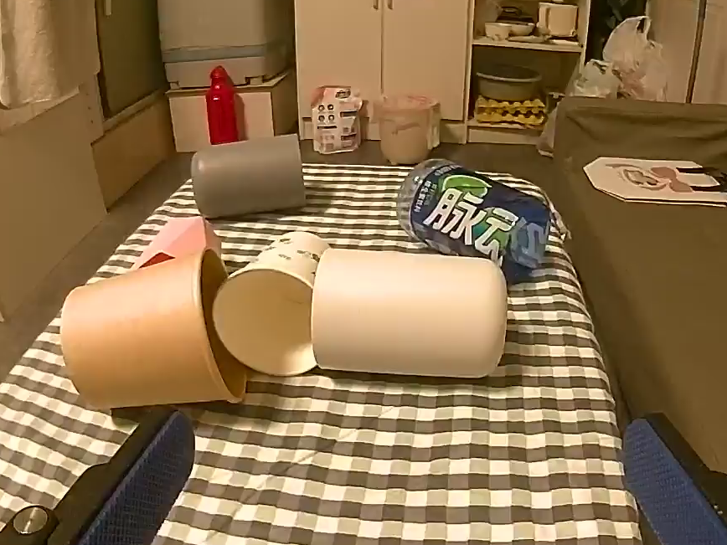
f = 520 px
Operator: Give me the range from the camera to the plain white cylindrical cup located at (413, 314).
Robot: 26.1 centimeters
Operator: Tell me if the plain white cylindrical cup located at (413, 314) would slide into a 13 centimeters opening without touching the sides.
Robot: yes
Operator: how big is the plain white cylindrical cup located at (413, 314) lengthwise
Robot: 9.9 centimeters
